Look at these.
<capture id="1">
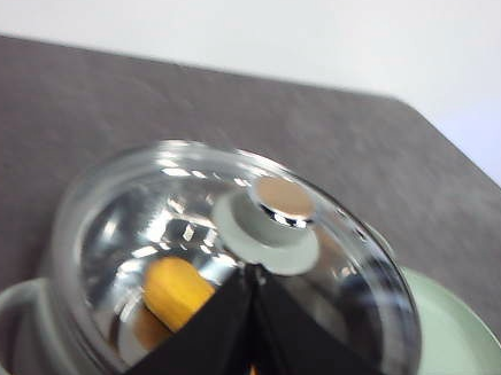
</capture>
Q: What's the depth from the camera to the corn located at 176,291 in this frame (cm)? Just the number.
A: 36.6
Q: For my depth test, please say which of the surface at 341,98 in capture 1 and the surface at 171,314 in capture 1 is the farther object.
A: surface at 341,98 in capture 1
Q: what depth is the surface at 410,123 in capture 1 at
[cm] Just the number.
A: 102.3
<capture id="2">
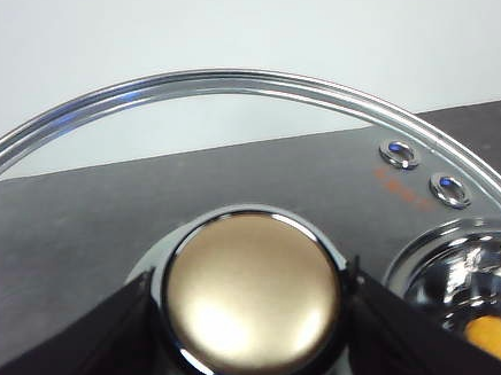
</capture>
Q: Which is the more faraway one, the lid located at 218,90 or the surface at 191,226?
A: lid located at 218,90
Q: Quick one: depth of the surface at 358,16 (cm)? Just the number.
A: 75.8
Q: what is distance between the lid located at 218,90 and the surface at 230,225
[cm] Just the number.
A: 9.7
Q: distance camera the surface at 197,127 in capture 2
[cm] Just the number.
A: 85.0
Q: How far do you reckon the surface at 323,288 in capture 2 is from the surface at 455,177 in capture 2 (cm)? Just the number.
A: 10.4
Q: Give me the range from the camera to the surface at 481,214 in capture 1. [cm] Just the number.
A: 82.6
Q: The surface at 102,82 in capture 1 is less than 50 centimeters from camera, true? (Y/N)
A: N
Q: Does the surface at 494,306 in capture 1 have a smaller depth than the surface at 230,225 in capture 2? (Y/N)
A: N
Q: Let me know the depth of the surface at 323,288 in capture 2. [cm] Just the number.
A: 10.8
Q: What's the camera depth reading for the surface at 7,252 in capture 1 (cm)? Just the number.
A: 43.1
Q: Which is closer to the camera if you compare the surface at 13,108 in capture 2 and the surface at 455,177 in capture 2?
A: surface at 455,177 in capture 2
